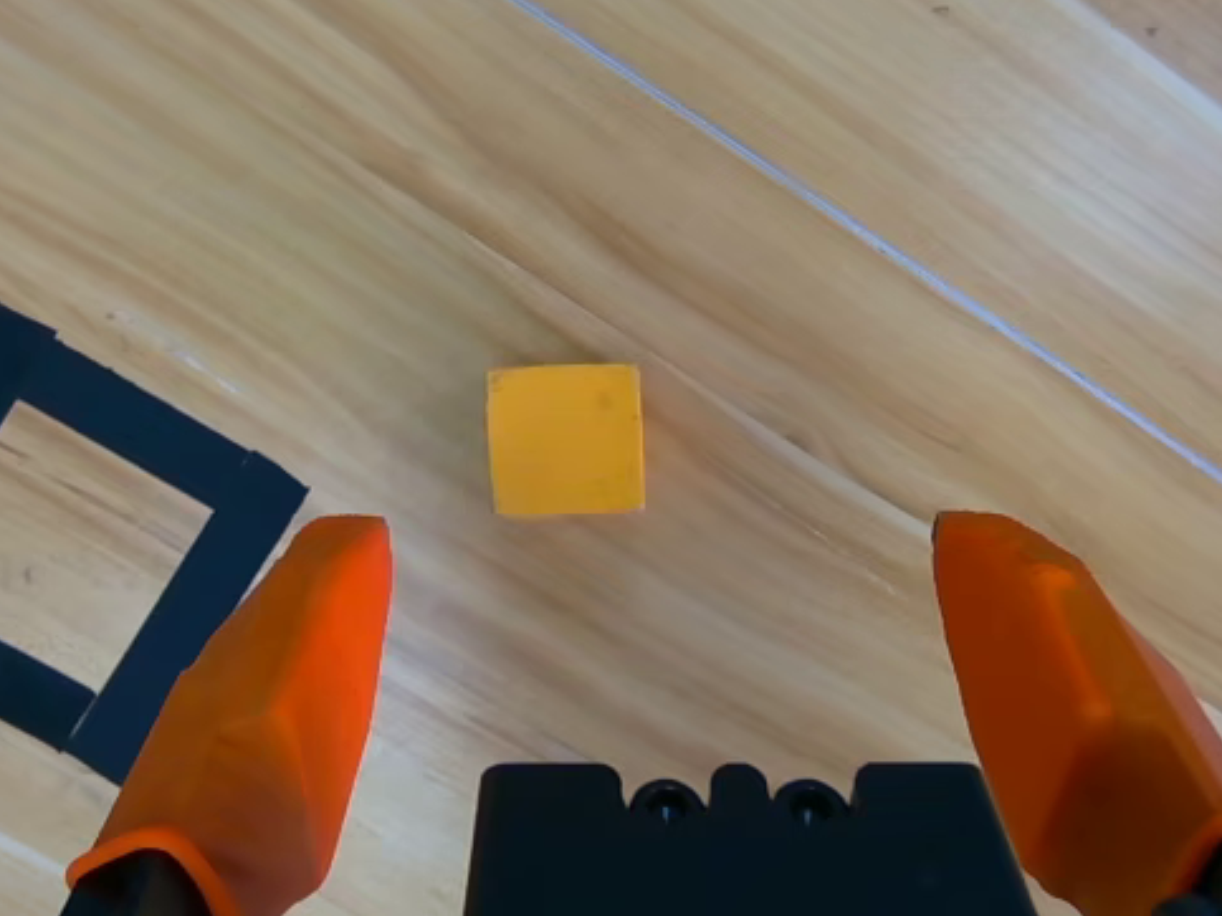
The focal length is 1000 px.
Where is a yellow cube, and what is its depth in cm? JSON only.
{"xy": [567, 439], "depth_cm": 25.9}
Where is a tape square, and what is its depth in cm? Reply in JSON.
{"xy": [148, 403], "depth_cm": 28.2}
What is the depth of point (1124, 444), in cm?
31.9
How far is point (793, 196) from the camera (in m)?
0.302
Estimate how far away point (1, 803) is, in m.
0.281
